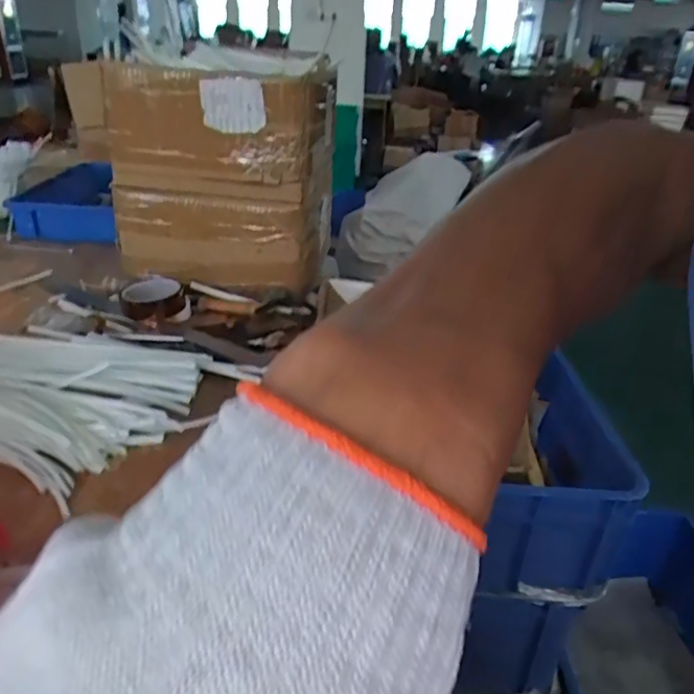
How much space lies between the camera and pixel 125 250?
103.5 centimetres

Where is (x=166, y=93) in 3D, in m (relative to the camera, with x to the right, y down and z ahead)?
(-0.282, -0.396, 0.914)

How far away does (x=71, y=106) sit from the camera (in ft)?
5.516

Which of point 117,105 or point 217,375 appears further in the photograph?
point 117,105

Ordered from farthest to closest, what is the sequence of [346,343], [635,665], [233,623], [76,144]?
[76,144] → [635,665] → [346,343] → [233,623]

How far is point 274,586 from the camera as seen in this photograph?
0.106 metres

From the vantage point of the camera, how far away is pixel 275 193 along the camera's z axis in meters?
0.966

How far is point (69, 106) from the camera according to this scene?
1696mm

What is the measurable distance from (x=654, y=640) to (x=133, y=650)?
1571mm

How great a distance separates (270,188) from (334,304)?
228mm

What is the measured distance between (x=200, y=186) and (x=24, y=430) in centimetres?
52.4

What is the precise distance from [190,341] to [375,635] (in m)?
0.739

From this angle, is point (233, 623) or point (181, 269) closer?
point (233, 623)

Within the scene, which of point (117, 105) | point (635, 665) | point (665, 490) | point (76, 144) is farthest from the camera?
point (76, 144)

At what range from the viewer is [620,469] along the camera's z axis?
1.009 metres

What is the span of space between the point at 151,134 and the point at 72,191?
2.418 ft

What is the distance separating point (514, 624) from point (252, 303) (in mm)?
643

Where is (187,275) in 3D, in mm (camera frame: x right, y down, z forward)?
(-286, -128, 1049)

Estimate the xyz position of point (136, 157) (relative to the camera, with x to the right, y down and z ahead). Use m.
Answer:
(-0.349, -0.315, 0.971)

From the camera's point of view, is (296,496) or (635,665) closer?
(296,496)

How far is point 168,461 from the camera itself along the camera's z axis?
1.971 feet

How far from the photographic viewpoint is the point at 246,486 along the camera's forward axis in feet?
0.389

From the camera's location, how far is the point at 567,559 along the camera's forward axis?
32.65 inches
